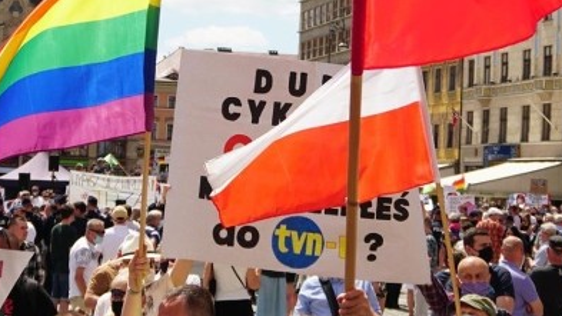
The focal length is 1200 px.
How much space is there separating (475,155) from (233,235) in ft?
211

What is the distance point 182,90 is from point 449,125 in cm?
6791

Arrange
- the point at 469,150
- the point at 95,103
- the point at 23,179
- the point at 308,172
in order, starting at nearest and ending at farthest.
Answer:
1. the point at 308,172
2. the point at 95,103
3. the point at 23,179
4. the point at 469,150

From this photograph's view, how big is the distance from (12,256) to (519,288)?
537cm

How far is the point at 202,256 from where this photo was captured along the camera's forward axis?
22.0 feet

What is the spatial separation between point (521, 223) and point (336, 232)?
20.9 metres

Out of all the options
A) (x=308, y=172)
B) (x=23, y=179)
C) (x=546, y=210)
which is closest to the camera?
(x=308, y=172)

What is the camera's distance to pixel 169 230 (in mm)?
6727

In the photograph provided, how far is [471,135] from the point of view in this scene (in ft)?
234

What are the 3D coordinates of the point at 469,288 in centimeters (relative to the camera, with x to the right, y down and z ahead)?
(135, 93, 867)

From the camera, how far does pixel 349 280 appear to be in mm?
4090

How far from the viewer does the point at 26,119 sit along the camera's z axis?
6.57 meters

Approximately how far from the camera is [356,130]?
4.15 metres

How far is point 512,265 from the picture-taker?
998 cm

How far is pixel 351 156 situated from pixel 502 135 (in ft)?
212

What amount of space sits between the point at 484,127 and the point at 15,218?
58.8 metres

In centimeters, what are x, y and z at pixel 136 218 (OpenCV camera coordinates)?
(-262, 109, 2181)

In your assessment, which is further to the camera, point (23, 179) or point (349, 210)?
point (23, 179)

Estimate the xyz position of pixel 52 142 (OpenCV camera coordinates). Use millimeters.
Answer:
(-1229, -84, 6436)

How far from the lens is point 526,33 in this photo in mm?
4696

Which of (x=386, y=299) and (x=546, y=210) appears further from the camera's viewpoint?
(x=546, y=210)

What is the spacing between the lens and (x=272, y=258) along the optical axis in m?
6.68

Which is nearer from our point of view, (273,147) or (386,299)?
(273,147)
